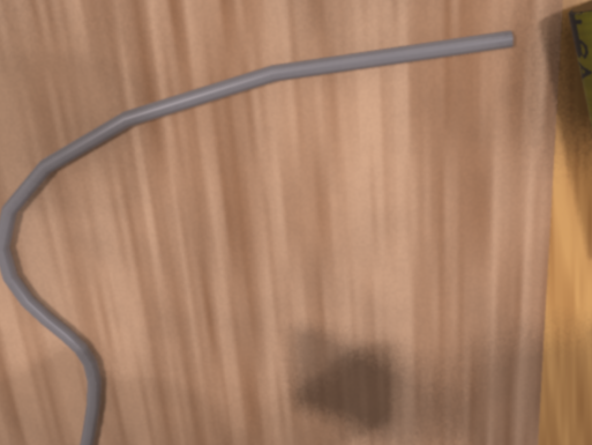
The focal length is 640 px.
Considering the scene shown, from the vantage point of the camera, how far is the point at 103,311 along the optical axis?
0.186 m

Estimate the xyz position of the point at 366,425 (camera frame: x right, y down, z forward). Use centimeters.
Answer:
(2.1, 6.2, 19.5)

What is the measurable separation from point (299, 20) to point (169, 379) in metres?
0.111

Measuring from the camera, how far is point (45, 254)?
181 mm

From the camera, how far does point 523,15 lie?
0.488ft

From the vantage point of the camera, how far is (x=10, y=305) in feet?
0.616

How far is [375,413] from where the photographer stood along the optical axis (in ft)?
0.633

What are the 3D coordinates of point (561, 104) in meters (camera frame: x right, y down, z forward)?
(0.067, -0.030, 0.156)

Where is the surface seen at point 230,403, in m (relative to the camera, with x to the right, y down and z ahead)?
(-0.020, 0.055, 0.195)

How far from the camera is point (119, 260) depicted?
18.0 centimetres

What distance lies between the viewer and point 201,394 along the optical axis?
0.195m

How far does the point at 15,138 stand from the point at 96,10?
0.133 feet

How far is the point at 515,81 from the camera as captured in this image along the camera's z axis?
0.154 m

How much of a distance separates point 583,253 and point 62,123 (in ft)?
0.468

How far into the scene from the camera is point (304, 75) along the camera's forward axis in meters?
0.154

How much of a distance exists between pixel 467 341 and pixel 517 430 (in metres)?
0.035

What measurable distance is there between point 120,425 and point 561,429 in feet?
0.442
